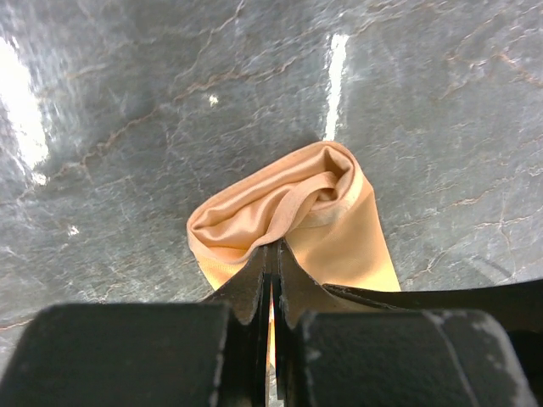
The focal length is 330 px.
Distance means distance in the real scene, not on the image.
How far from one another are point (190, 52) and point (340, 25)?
6.1 centimetres

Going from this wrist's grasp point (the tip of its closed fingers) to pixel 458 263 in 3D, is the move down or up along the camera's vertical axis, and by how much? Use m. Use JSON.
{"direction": "down", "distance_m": 0.025}

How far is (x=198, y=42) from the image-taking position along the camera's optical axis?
113 millimetres

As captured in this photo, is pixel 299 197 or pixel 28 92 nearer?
pixel 28 92

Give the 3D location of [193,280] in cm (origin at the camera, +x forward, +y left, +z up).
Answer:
(15.6, 3.9, -3.5)

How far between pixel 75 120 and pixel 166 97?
30 millimetres

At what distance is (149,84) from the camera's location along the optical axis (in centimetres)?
11.3

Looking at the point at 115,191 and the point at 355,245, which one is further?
the point at 355,245

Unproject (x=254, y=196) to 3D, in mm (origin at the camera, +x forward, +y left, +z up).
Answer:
(144, 9, 4)

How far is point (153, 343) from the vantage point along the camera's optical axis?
31 mm

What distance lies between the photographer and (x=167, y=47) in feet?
0.361

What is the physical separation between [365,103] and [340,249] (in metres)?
0.072

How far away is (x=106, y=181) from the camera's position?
0.121 metres

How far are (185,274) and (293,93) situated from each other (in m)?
0.093

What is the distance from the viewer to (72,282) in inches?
5.20

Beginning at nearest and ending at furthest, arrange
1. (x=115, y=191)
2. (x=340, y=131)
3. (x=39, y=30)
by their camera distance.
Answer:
(x=39, y=30), (x=115, y=191), (x=340, y=131)

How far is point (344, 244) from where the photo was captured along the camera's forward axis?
169 mm

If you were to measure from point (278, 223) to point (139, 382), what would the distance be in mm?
115

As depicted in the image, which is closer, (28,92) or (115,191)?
(28,92)

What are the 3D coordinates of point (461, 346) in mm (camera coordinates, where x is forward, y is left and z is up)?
(31, -18, -13)

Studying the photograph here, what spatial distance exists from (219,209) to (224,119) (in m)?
0.037

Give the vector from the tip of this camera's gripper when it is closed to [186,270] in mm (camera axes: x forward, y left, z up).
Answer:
(2, 39, -11)

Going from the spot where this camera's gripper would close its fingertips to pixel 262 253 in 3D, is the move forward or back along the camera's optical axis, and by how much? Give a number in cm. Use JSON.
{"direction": "back", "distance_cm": 2.6}

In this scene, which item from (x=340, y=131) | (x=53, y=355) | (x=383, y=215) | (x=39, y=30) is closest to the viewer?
(x=53, y=355)

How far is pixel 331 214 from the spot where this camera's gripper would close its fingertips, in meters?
0.030

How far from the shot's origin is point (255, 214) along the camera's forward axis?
0.144 metres

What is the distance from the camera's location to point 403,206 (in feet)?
0.635
